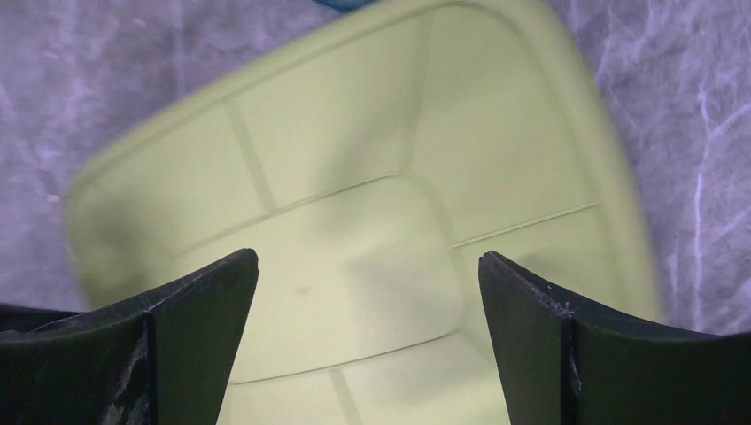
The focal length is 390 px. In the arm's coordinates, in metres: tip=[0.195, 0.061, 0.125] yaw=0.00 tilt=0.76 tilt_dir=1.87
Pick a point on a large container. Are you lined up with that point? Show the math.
Large container: pixel (402, 148)
Spot straight below the gripper: (392, 237)
Error right in the picture ≈ 0.004 m
Error up in the picture ≈ 0.043 m
Picture right, in the arm's axes = (cos(yaw), sin(yaw)) = (cos(0.00), sin(0.00)) = (1.000, 0.000)
Picture up, in the arm's axes = (-sin(yaw), cos(yaw)) = (0.000, 1.000)
Move = error right × picture right + error up × picture up = 0.004 × (1.000, 0.000) + 0.043 × (0.000, 1.000) = (0.004, 0.043) m
New position = tip + move = (0.195, 0.061) + (0.004, 0.043) = (0.199, 0.104) m
Length of the move = √(0.004² + 0.043²) = 0.043 m
Lined up (within 0.02 m)? 0.043 ≥ 0.02, so no
